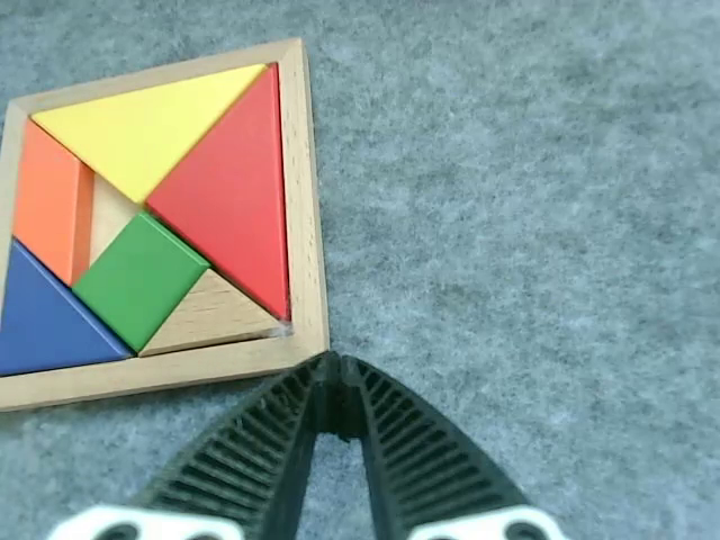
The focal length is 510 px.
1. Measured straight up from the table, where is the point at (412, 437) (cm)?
4 cm
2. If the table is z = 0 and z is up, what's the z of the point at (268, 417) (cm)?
5 cm
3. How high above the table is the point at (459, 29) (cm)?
0 cm
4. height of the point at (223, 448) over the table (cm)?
5 cm
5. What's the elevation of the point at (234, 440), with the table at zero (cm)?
5 cm
